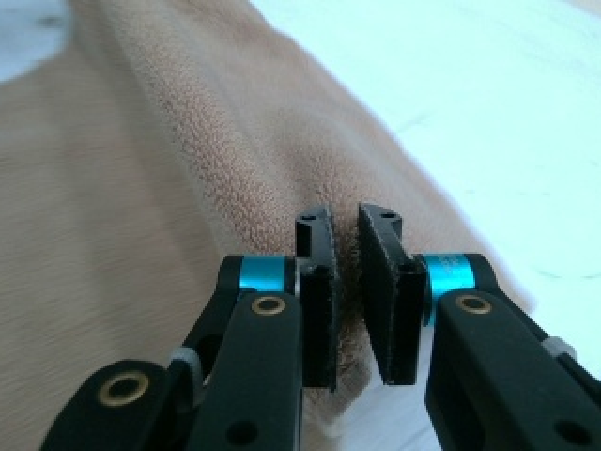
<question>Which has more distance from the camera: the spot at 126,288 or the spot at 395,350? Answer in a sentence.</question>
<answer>The spot at 126,288 is farther.</answer>
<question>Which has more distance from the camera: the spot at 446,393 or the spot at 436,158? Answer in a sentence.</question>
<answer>The spot at 436,158 is farther.</answer>
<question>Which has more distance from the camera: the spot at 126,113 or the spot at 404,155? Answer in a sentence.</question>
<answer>The spot at 126,113 is farther.</answer>
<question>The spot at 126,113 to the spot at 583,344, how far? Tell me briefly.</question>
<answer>roughly 302 mm</answer>
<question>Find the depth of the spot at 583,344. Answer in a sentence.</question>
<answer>Its depth is about 182 mm.</answer>
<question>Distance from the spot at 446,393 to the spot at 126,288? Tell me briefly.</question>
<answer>About 187 mm.</answer>
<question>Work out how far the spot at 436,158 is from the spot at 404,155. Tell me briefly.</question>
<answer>Straight line: 19 mm.</answer>
